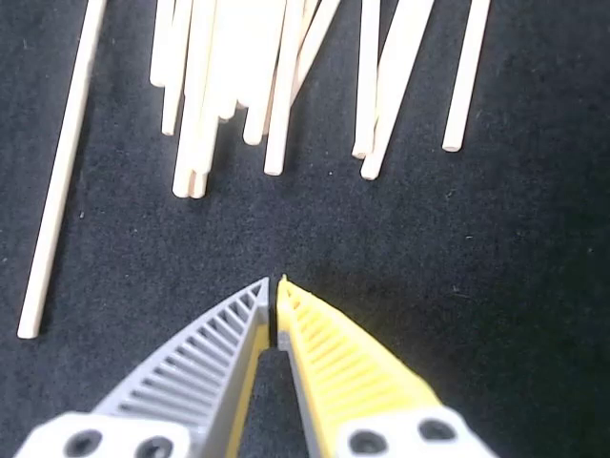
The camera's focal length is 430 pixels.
is the point at [146, 390] nearer to camera compared to the point at [272, 42]
Answer:
Yes
is the point at [134, 425] nearer to camera compared to the point at [121, 197]
Answer:
Yes
Guess how far the chopsticks at pixel [275, 86] is from the lens. [mm] Digits only.
Answer:
151
